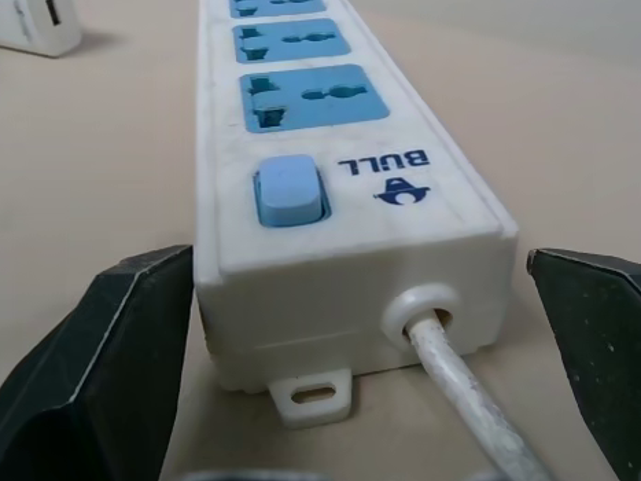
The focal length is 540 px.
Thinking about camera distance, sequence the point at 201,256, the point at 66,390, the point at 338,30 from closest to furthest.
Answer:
the point at 66,390 → the point at 201,256 → the point at 338,30

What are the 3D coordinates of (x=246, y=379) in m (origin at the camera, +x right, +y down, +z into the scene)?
(-0.014, 0.026, 0.102)

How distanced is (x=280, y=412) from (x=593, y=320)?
0.188 ft

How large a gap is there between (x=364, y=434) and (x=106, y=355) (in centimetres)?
5.9

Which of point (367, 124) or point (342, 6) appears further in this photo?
point (342, 6)

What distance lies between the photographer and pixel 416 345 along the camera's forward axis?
9.8 cm

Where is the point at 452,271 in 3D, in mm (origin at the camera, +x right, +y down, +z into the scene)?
(23, 5, 96)

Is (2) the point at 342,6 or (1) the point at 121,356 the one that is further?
(2) the point at 342,6

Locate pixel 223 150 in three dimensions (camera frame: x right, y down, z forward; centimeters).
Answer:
(-2.1, -2.0, 11.6)

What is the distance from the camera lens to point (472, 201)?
9.8cm

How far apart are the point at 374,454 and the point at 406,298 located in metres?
0.031

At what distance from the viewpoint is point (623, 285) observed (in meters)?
0.074

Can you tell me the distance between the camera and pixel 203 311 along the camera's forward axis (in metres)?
0.091

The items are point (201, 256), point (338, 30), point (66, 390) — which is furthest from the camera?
point (338, 30)

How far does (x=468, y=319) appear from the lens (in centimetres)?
10.8

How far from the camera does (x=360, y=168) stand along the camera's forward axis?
0.108 m

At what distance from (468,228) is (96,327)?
60mm

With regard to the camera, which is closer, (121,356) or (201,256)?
(121,356)

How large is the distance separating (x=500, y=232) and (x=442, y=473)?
45 mm

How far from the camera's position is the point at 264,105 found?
0.132 m

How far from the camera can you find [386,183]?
0.339ft

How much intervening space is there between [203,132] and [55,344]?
71 millimetres

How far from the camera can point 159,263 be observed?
8.7cm
